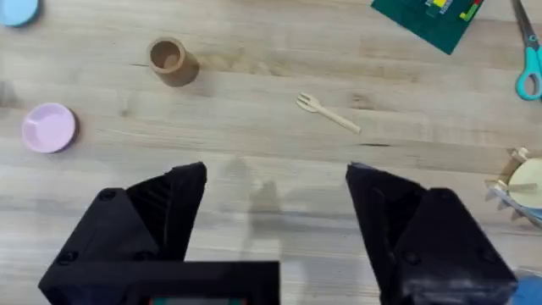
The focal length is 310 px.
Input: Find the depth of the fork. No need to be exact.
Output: 500 mm
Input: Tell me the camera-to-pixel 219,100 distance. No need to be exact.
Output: 503 mm
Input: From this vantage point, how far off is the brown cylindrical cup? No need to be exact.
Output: 486 mm
